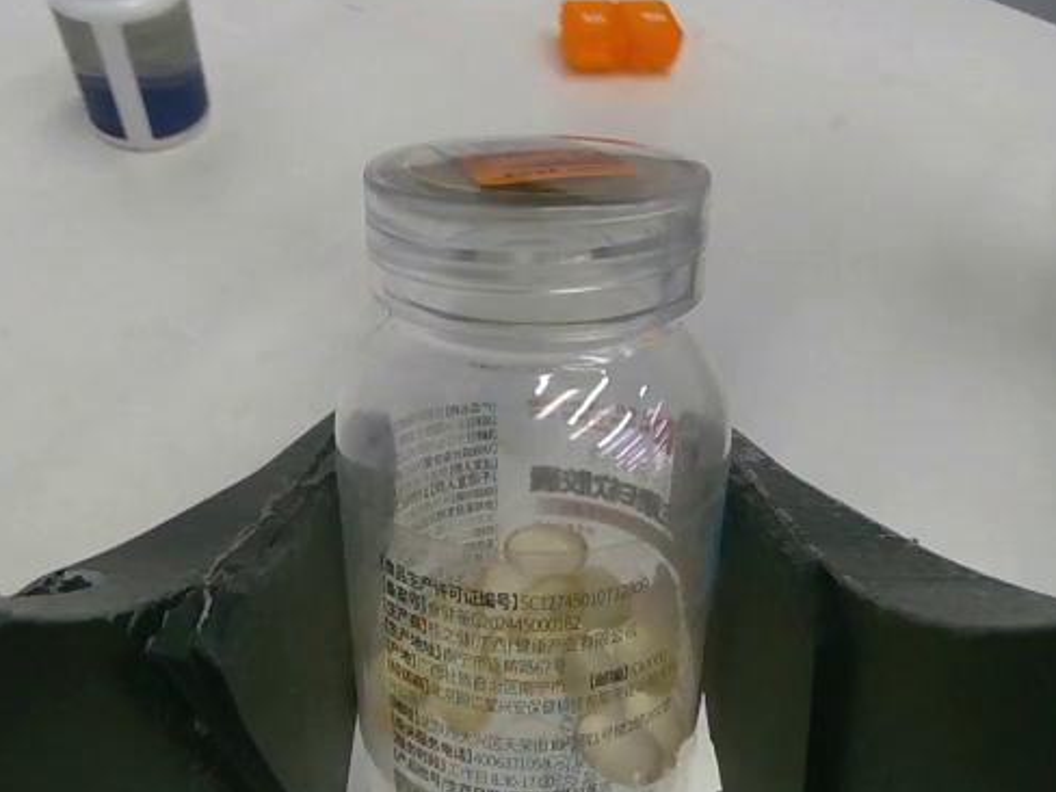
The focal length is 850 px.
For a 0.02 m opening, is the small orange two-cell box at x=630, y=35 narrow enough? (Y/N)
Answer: N
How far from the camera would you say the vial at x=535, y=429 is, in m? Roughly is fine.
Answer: 0.09 m
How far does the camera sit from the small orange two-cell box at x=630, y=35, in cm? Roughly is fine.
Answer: 43 cm
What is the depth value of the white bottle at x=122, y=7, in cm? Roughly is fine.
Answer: 32 cm
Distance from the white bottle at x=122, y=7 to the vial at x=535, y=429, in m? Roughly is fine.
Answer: 0.30 m
